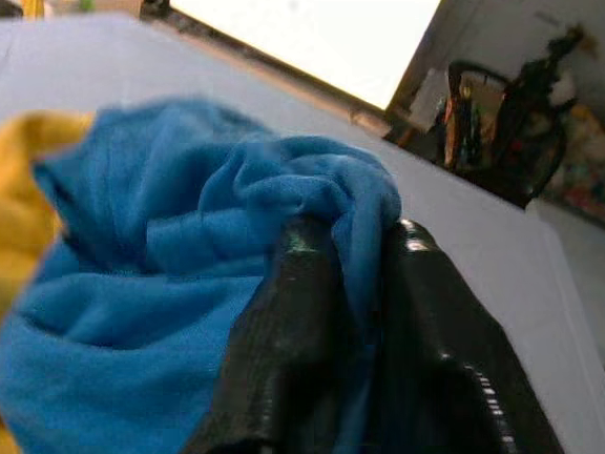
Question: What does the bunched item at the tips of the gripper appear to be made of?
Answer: It appears to be made of soft woven or knitted fabric.

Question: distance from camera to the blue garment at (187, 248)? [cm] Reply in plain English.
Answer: Close to 11.0 centimeters.

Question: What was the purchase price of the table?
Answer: The photo cannot show this.

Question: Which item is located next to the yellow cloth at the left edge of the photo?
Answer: A piece of blue fabric is next to the yellow cloth.

